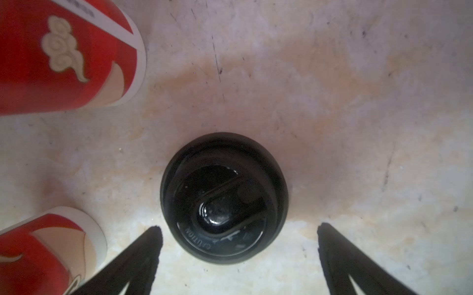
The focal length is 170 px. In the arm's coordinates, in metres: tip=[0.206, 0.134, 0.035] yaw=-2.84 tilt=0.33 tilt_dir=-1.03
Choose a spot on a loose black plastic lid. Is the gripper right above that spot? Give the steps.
Loose black plastic lid: at (224, 198)
Going straight down, the gripper lands at: (240, 226)
Gap right in the picture ≈ -0.011 m
Gap up in the picture ≈ 0.017 m
Picture right, in the arm's axes = (cos(yaw), sin(yaw)) = (cos(-2.84), sin(-2.84)) = (-0.955, -0.297)
Picture up, in the arm's axes = (-sin(yaw), cos(yaw)) = (0.297, -0.955)
Move = gap right × picture right + gap up × picture up = -0.011 × (-0.955, -0.297) + 0.017 × (0.297, -0.955) = (0.016, -0.013) m
New position = tip + move = (0.206, 0.134) + (0.016, -0.013) = (0.222, 0.121) m
Length of the move = √(0.016² + (-0.013)²) = 0.021 m
Lined up (within 0.02 m)? 0.021 ≥ 0.02, so no
